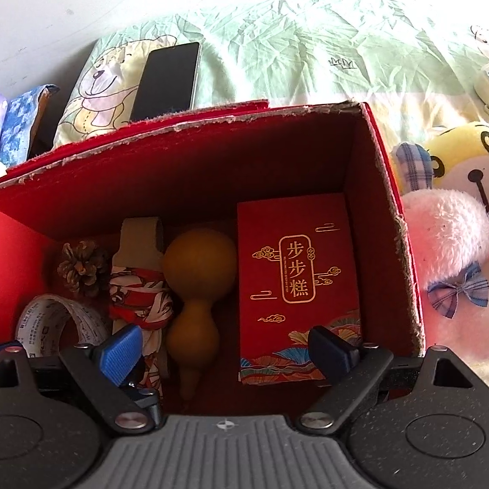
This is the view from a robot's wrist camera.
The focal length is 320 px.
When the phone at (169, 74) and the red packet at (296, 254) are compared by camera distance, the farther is the phone.
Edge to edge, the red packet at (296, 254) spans 7.9 centimetres.
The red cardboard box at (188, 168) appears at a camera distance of 19.5 centimetres.
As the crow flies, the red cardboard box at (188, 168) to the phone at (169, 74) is 22.3 centimetres.
